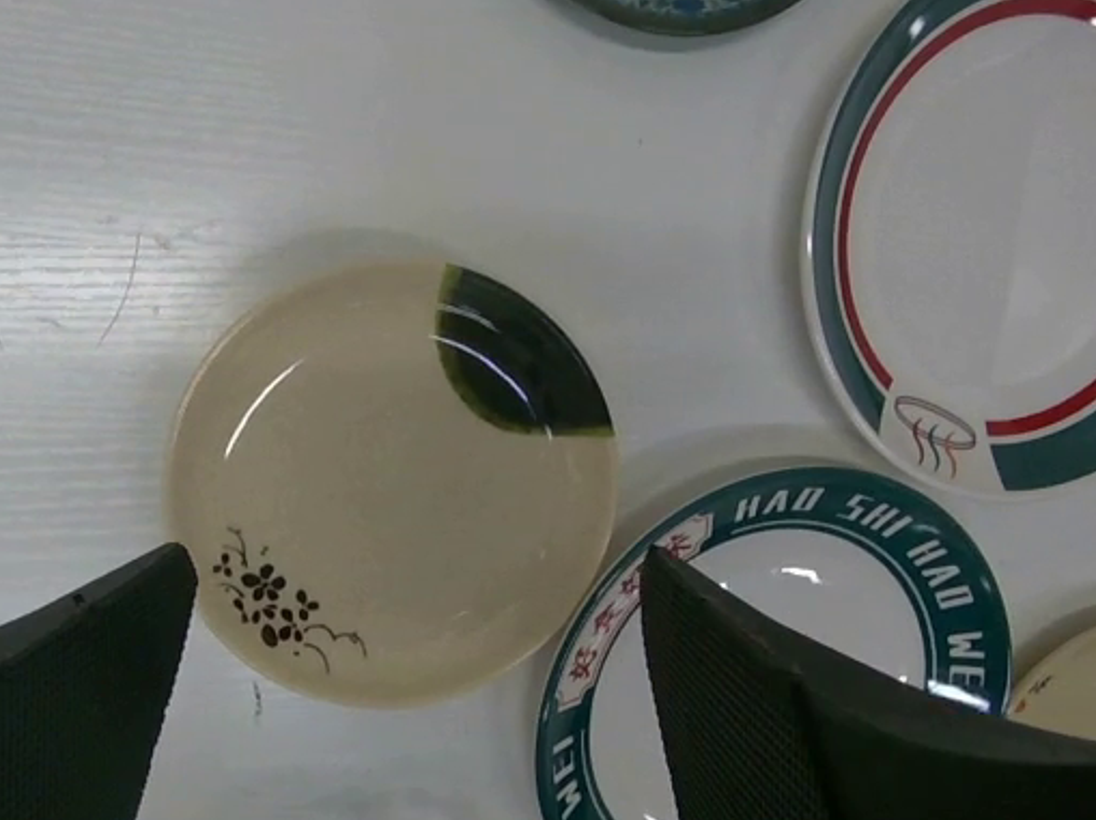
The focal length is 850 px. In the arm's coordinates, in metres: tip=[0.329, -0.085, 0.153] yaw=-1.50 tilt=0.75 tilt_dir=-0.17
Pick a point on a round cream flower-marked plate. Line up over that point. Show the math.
Round cream flower-marked plate: pixel (395, 457)
Where the gripper would land: (341, 448)
Gap right in the picture ≈ 0.018 m
Gap up in the picture ≈ -0.003 m
Picture right, in the arm's axes = (cos(yaw), sin(yaw)) = (cos(-1.50), sin(-1.50)) = (0.071, -0.997)
Picture up, in the arm's axes = (-sin(yaw), cos(yaw)) = (0.997, 0.071)
Move = gap right * picture right + gap up * picture up = 0.018 * (0.071, -0.997) + (-0.003) * (0.997, 0.071) = (-0.002, -0.018) m
Goal = tip + move = (0.329, -0.085) + (-0.002, -0.018) = (0.327, -0.103) m
Length of the move = sqrt((-0.002)^2 + (-0.018)^2) = 0.018 m
Lined up to begin with (within 0.02 m)? 0.018 < 0.02, so yes
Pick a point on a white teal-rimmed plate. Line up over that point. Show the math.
White teal-rimmed plate: pixel (970, 239)
Where the gripper would land: (341, 448)
Gap right in the picture ≈ 0.234 m
Gap up in the picture ≈ 0.074 m
Picture right, in the arm's axes = (cos(yaw), sin(yaw)) = (cos(-1.50), sin(-1.50)) = (0.071, -0.997)
Picture up, in the arm's axes = (-sin(yaw), cos(yaw)) = (0.997, 0.071)
Move = gap right * picture right + gap up * picture up = 0.234 * (0.071, -0.997) + 0.074 * (0.997, 0.071) = (0.090, -0.228) m
Goal = tip + move = (0.329, -0.085) + (0.090, -0.228) = (0.419, -0.313) m
Length of the move = sqrt(0.090^2 + (-0.228)^2) = 0.245 m
Lined up to begin with (within 0.02 m)? 0.245 >= 0.02, so no
